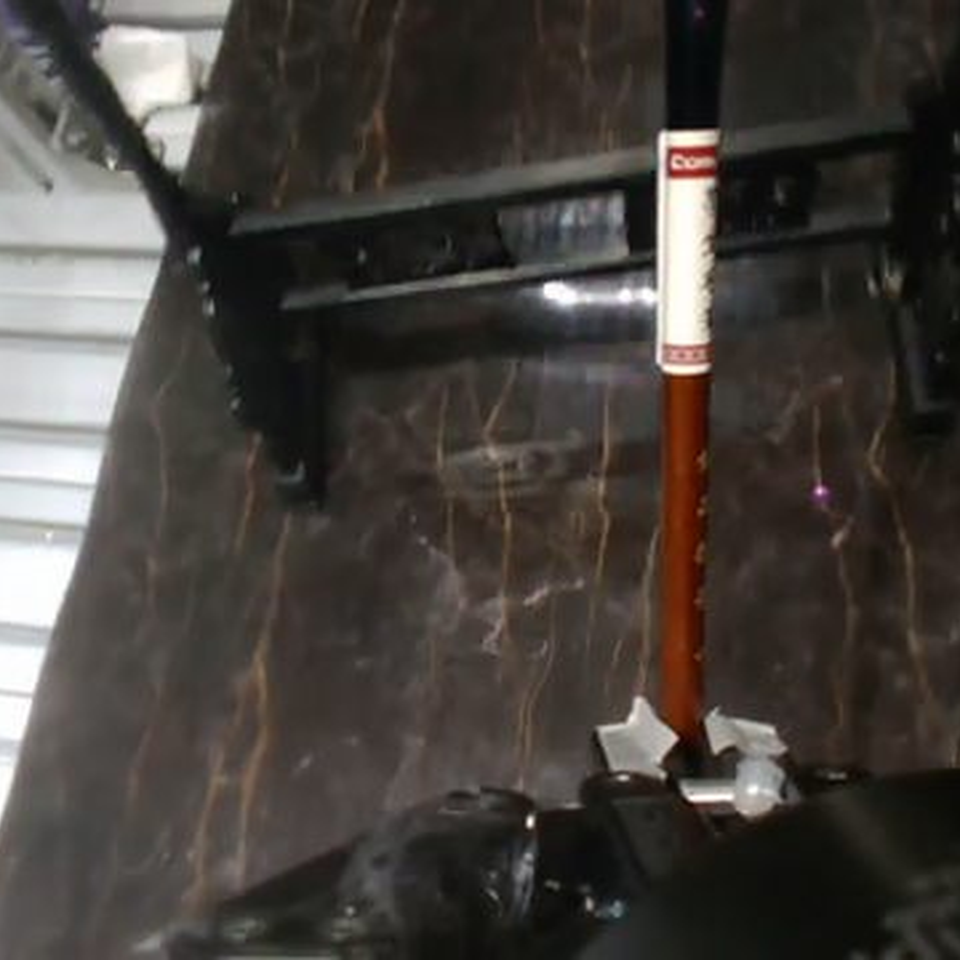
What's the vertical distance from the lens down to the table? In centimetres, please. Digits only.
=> 43.5
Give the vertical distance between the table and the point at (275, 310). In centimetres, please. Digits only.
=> 7.4
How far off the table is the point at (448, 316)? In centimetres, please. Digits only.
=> 0.0
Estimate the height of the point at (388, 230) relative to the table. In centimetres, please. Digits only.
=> 11.3
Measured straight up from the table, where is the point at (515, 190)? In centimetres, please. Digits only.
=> 12.5
